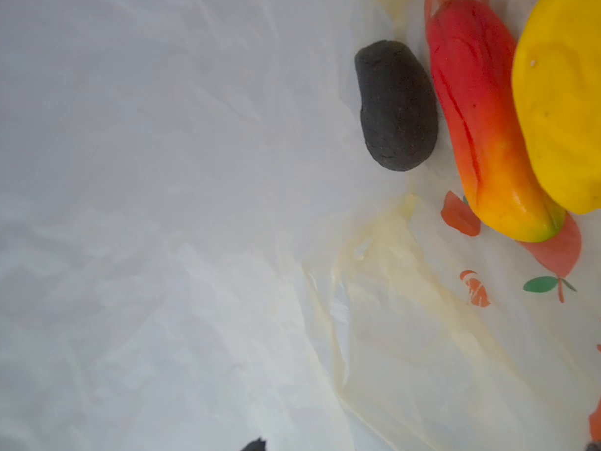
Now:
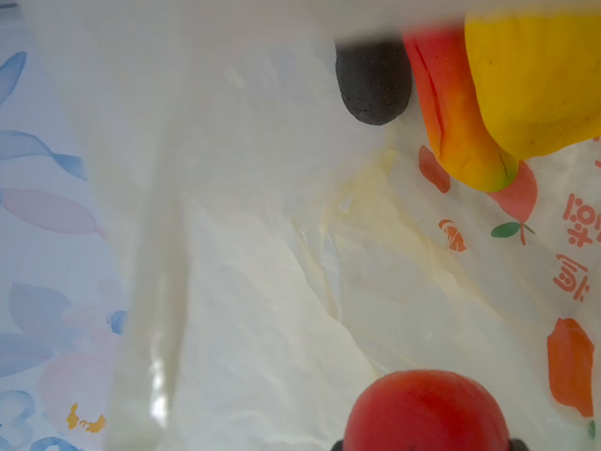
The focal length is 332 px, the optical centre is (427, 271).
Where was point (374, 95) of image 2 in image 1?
[399, 142]
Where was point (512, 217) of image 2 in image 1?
[550, 271]
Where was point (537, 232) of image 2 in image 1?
[579, 289]
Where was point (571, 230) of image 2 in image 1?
out of view
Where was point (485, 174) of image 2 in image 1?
[524, 227]
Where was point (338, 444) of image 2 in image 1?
moved
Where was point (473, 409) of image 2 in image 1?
moved
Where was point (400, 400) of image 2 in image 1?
moved
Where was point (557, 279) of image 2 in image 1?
out of view
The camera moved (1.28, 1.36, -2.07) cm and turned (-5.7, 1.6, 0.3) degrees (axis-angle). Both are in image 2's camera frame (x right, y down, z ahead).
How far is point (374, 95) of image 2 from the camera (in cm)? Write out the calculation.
Match in image 1: (399, 142)
Lens distortion: small, but non-square pixels can throw off triangulation
Estimated depth ≈ 24.1 cm
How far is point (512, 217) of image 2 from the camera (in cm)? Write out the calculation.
Match in image 1: (550, 271)
Lens distortion: small
With the camera's turn undone = (550, 271) rotated by (5.7, -1.6, -0.3) degrees = (540, 237)
Parallax in x = 540 - 512 = 28 px
Pixels from centre = 540 - 427 = 113 px
Depth = (focal length · move right - pixels from centre · move ahead) / parallax = (332 · 1.28 - 113 · (-2.07)) / 28 = (424.96 - (-233.91)) / 28 = 658.87 / 28 = 23.5 cm
